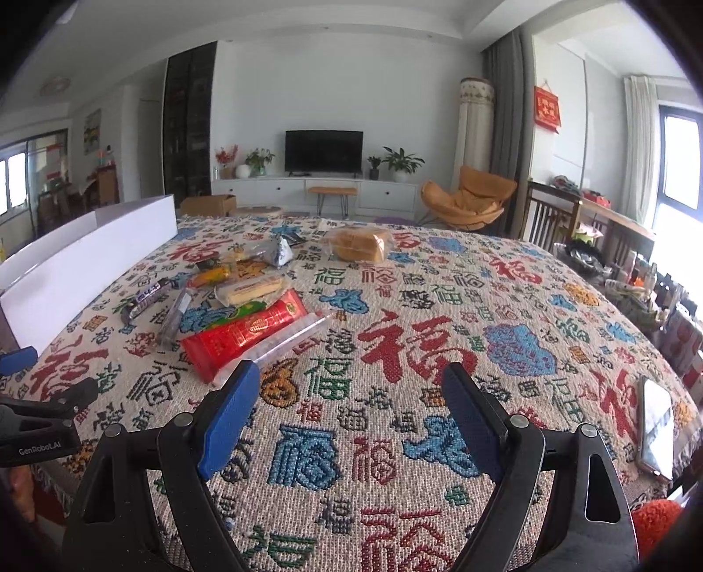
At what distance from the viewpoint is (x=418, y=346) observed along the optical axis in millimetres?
276

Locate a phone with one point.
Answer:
(657, 427)

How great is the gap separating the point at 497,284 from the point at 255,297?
0.377 metres

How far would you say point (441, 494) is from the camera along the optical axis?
136 millimetres

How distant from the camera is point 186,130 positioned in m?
2.542

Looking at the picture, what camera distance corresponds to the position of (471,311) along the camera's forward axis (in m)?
0.340

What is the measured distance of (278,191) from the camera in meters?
2.872

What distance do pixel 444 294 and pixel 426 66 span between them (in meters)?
3.227

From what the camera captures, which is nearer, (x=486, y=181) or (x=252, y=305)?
(x=252, y=305)

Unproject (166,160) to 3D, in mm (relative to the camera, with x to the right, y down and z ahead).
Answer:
(-2413, -1765, 2727)

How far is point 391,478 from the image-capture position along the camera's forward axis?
0.149 metres

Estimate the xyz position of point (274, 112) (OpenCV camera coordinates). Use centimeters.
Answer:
(-84.7, -209.5, 258.8)

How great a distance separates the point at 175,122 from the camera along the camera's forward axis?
2.471 meters

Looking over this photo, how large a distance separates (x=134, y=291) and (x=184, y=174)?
342.9cm

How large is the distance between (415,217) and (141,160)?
409.0cm

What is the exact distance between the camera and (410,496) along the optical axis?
0.136 m

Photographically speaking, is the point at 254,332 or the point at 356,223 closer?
the point at 254,332

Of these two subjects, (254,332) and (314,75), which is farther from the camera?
(314,75)
